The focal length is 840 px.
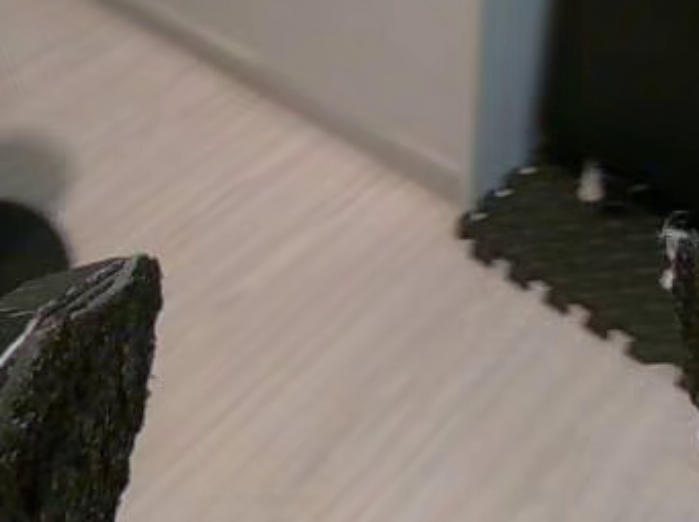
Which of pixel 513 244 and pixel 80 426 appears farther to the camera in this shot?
pixel 513 244

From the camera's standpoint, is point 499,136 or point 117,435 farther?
point 499,136

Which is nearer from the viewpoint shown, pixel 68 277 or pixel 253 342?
pixel 68 277

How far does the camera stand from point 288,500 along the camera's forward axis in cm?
85.4

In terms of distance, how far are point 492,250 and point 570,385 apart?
0.599ft

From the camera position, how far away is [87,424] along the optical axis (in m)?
0.085

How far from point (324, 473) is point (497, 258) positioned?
12.47 inches

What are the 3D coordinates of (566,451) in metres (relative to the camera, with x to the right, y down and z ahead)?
(0.219, 0.192, 0.862)

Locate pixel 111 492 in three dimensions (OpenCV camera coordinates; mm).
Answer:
(-27, 26, 95)

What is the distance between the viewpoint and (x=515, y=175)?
1049 millimetres

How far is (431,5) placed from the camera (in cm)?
93.8

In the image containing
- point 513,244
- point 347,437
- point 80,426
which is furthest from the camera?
point 513,244

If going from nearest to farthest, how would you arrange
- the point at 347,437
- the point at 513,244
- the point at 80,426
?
1. the point at 80,426
2. the point at 347,437
3. the point at 513,244

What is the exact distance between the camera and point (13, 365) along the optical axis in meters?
0.071

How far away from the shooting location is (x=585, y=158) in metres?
1.153

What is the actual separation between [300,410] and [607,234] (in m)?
0.414

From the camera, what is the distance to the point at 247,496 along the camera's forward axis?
2.821 feet

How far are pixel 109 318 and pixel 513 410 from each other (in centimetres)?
83.5

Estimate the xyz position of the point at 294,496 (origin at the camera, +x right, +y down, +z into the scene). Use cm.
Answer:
(-5.6, 23.7, 85.7)

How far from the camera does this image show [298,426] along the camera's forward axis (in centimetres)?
89.5

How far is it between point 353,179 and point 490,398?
337 mm

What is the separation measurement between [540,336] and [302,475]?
0.975 ft

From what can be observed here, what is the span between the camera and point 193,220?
105.9 cm
